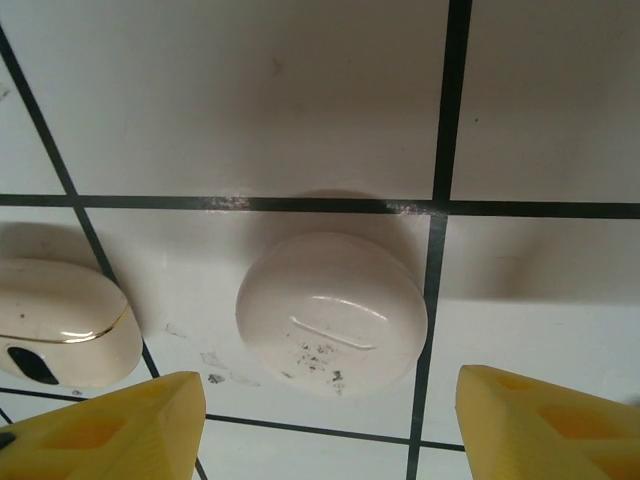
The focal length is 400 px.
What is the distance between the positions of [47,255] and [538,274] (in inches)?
5.71

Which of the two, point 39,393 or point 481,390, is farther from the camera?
point 39,393

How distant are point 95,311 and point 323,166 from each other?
0.079 meters

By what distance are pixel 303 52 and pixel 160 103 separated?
0.036 meters

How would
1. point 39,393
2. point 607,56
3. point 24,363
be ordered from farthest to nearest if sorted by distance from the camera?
point 39,393 > point 24,363 > point 607,56

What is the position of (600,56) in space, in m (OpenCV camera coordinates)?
(0.051, -0.034, 0.071)

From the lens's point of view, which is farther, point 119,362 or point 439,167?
point 119,362

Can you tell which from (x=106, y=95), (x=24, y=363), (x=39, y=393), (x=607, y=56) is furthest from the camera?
(x=39, y=393)

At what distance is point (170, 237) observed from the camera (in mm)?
113

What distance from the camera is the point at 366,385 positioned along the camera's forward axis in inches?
4.03

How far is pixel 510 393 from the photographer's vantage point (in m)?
0.073

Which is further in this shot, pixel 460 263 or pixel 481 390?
pixel 460 263

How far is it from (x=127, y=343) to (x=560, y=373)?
0.436 feet

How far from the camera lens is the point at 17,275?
11.4 cm

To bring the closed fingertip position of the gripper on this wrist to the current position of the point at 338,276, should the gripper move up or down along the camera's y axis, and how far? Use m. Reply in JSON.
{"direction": "up", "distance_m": 0.027}

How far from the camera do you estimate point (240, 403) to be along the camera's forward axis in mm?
154

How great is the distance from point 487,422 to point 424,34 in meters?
0.075

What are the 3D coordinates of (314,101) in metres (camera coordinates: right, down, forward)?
(-0.001, -0.031, 0.084)

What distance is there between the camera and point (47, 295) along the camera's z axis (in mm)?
111

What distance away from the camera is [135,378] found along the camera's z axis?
0.157 meters

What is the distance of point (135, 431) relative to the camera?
0.065 metres

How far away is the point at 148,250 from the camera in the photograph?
11.7 centimetres

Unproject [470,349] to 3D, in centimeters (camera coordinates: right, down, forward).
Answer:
(4.5, 3.1, 11.7)

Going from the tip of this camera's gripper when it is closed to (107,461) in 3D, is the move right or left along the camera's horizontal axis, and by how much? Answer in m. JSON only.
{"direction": "left", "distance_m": 0.033}

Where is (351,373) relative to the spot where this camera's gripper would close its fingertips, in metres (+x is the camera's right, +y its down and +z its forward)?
(0.006, -0.001, 0.008)

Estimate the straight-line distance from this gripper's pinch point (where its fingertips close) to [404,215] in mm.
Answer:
45
